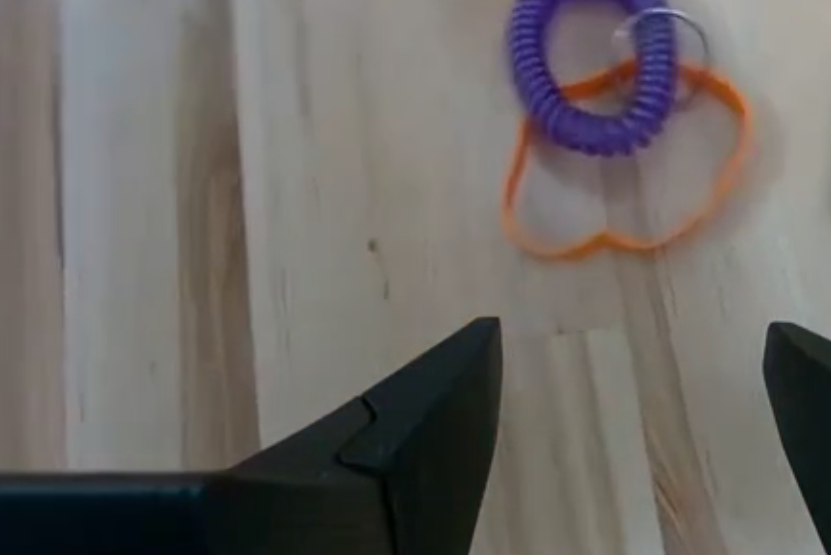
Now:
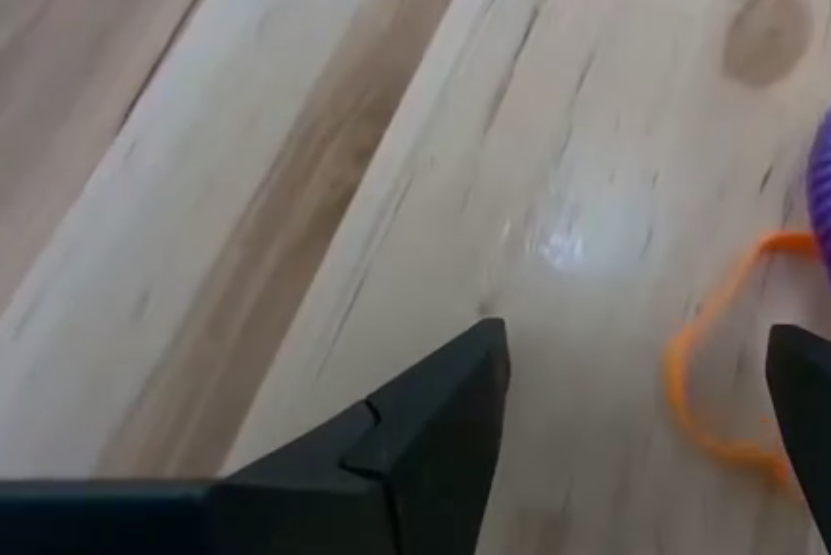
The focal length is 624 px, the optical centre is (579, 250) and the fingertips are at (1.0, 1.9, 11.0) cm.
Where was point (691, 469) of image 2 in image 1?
[554, 272]
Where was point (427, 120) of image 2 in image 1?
[264, 147]
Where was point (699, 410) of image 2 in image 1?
[541, 239]
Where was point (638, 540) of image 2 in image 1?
[545, 330]
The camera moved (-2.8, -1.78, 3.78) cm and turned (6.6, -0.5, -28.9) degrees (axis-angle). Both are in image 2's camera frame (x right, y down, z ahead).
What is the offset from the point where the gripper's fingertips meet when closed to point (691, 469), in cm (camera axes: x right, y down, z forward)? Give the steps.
In image 1: (554, 272)
Lens distortion: small
With the camera's turn undone = (554, 272) rotated by (-6.6, 0.5, 28.9) degrees = (534, 328)
Parallax in x = 534 - 691 = -157 px
Pixels from centre = 534 - 579 = -45 px
Depth = (focal length × move right - pixels from centre × move ahead) / parallax = (624 × (-2.8) - (-45) × 3.78) / (-157) = (-1747.2 - (-170.1)) / (-157) = -1577.1 / (-157) = 10.0 cm
Right of the camera = (x - centre x) × depth / focal length = (691 - 579) × 10.0 / 624 = 1.8 cm
Down from the camera = (y - centre y) × depth / focal length = (469 - 250) × 10.0 / 624 = 3.5 cm
From the fingertips = (right, down, depth) - fingertips = (1.8, 3.5, 10.0) - (1.0, 1.9, 11.0) = (0.8, 1.6, -1.0) cm
Between the fingers? maybe
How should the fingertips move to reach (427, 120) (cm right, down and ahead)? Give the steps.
In image 1: (264, 147)
Lens distortion: small
With the camera's turn undone = (264, 147) rotated by (-6.6, 0.5, 28.9) degrees = (347, 84)
Parallax in x = 347 - 427 = -80 px
Pixels from centre = 347 - 579 = -232 px
Depth = (focal length × move right - pixels from centre × move ahead) / parallax = (624 × (-2.8) - (-232) × 3.78) / (-80) = (-1747.2 - (-876.96)) / (-80) = -870.24 / (-80) = 10.9 cm
Right of the camera = (x - centre x) × depth / focal length = (427 - 579) × 10.9 / 624 = -2.7 cm
Down from the camera = (y - centre y) × depth / focal length = (120 - 250) × 10.9 / 624 = -2.3 cm
From the fingertips = (right, down, depth) - fingertips = (-2.7, -2.3, 10.9) - (1.0, 1.9, 11.0) = (-3.7, -4.2, -0.1) cm
Between the fingers? no
